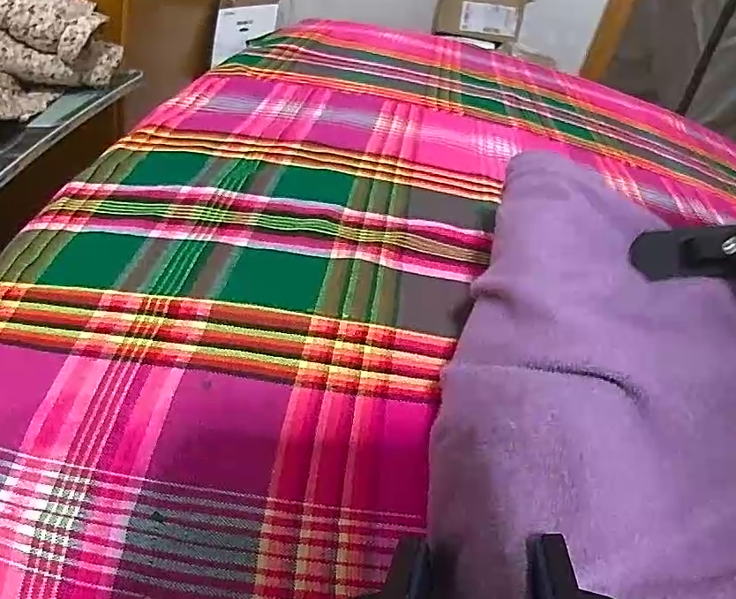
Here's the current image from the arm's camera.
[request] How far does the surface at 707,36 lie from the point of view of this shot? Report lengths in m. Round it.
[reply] approx. 1.38 m
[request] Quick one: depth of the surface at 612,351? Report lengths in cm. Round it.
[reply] approx. 15 cm
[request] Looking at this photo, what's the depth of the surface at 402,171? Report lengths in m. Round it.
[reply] approx. 0.29 m
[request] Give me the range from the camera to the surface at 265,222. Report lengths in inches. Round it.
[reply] approx. 9 in
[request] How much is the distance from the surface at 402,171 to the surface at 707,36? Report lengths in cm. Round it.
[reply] approx. 171 cm
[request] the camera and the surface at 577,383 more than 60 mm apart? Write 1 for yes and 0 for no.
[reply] 1
